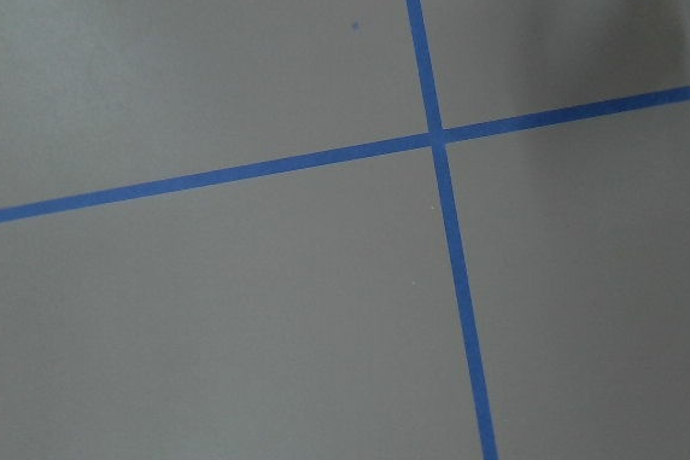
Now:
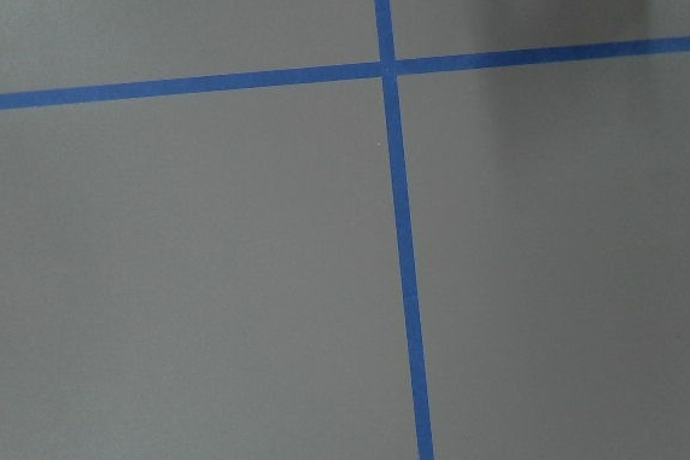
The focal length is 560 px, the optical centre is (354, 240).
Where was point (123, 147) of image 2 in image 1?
[206, 228]
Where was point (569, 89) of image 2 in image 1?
[612, 141]
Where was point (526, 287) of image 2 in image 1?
[585, 333]
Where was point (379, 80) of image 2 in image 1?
[428, 149]
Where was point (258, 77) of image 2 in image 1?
[320, 156]
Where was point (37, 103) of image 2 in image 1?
[132, 195]
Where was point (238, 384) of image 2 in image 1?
[318, 436]
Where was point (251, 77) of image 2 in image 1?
[313, 157]
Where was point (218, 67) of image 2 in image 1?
[284, 150]
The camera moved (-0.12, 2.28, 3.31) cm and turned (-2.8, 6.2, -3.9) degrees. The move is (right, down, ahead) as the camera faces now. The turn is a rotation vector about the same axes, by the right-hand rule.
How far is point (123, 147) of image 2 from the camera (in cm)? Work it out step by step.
Same point in image 1: (206, 228)
Lens distortion: small
Corrected for the turn = (206, 228) rotated by (2.8, -6.2, 3.9) degrees = (141, 187)
Disparity in y = 187 − 147 = 40 px
Pixels from centre = 187 − 240 = -53 px
Depth = (focal length × move down − pixels from centre × move ahead) ÷ disparity = (560 × 2.28 − (-53) × 3.31) ÷ 40 = (1276.8 − (-175.43)) ÷ 40 = 1452.23 ÷ 40 = 36.3 cm
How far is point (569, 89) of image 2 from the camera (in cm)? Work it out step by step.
Same point in image 1: (612, 141)
Lens distortion: small
Corrected for the turn = (612, 141) rotated by (2.8, -6.2, 3.9) degrees = (550, 133)
Disparity in y = 133 − 89 = 44 px
Pixels from centre = 133 − 240 = -107 px
Depth = (focal length × move down − pixels from centre × move ahead) ÷ disparity = (560 × 2.28 − (-107) × 3.31) ÷ 44 = (1276.8 − (-354.17)) ÷ 44 = 1630.97 ÷ 44 = 37.1 cm
